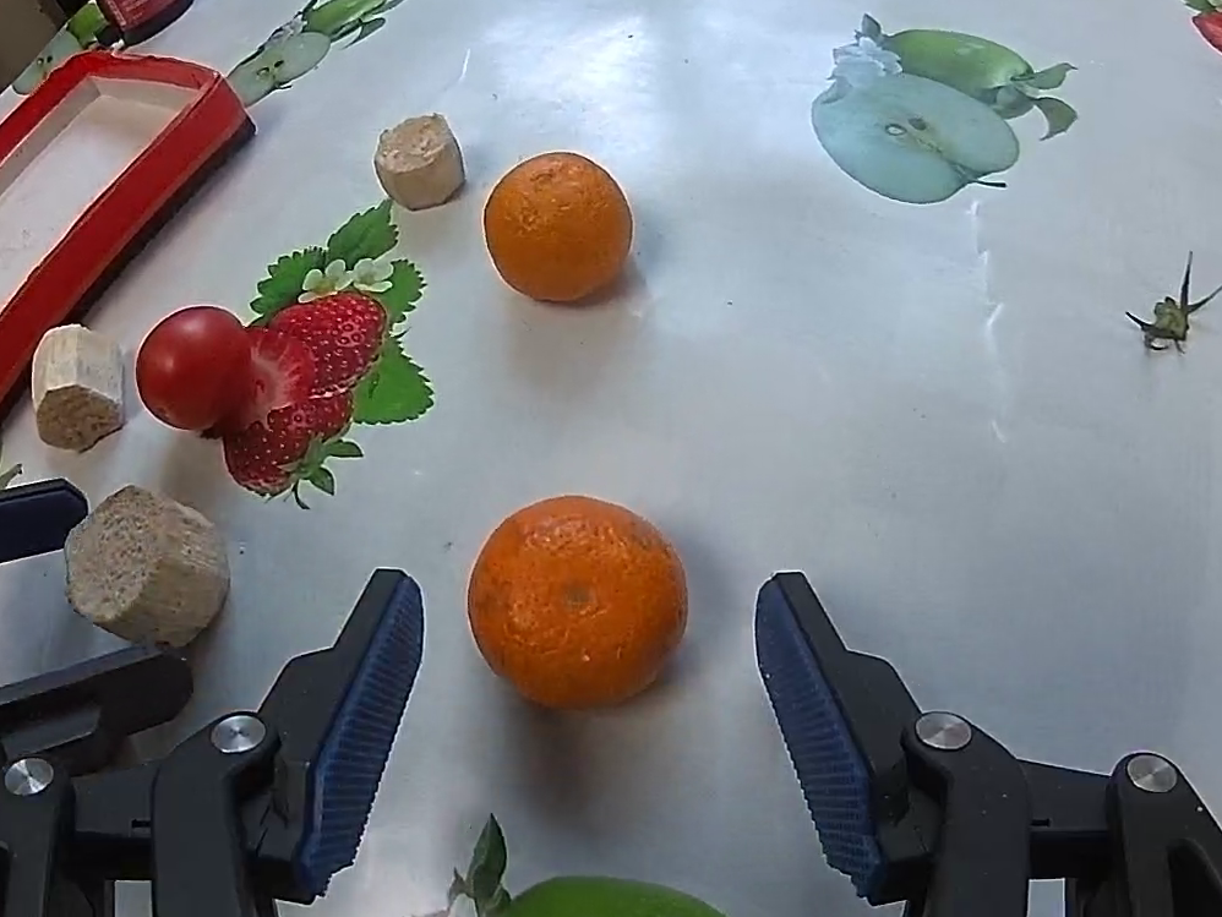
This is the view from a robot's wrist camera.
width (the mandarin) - 0.036 meters.
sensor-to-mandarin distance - 0.113 meters.
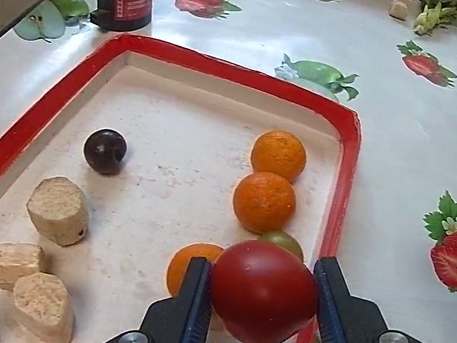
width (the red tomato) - 0.030 meters.
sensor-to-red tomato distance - 0.104 meters.
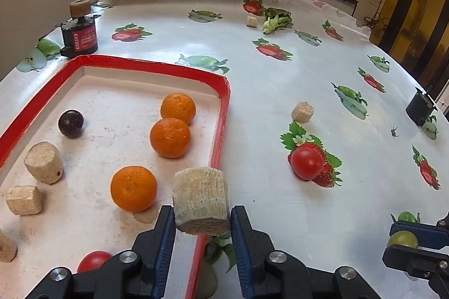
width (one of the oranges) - 0.035 meters.
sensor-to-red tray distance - 0.213 meters.
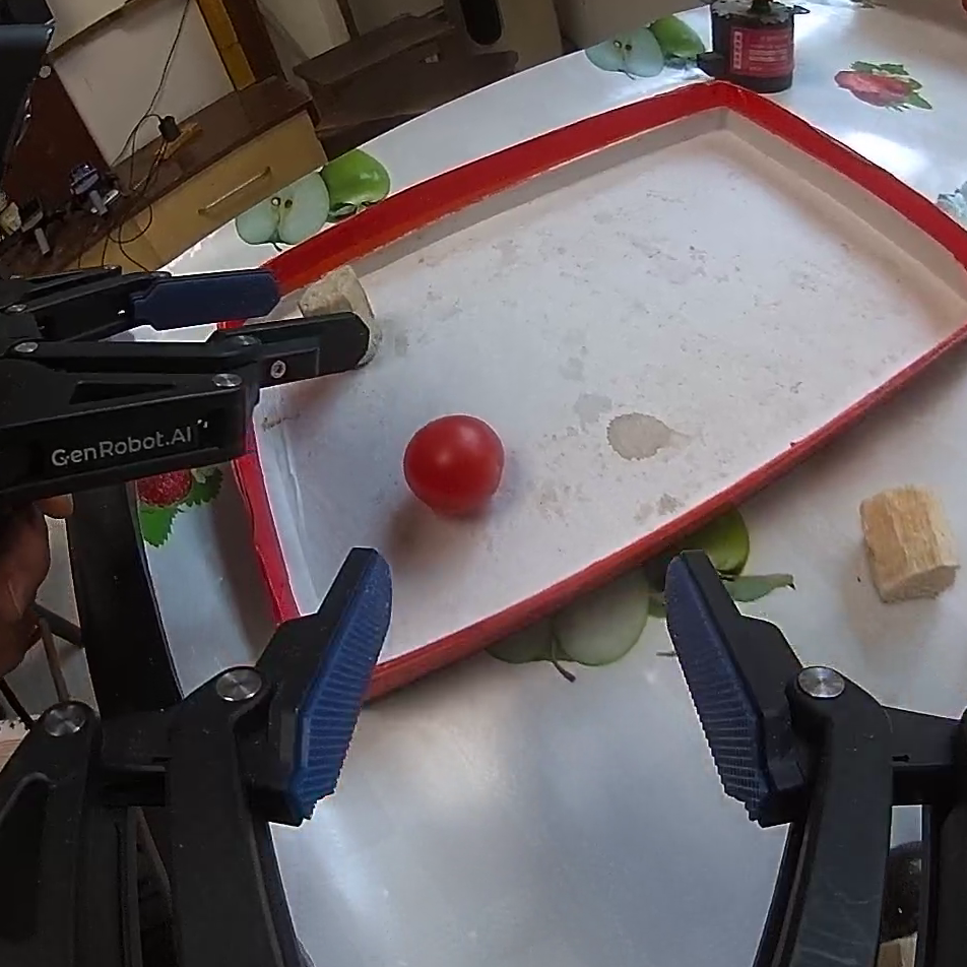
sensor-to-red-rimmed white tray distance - 0.260 meters.
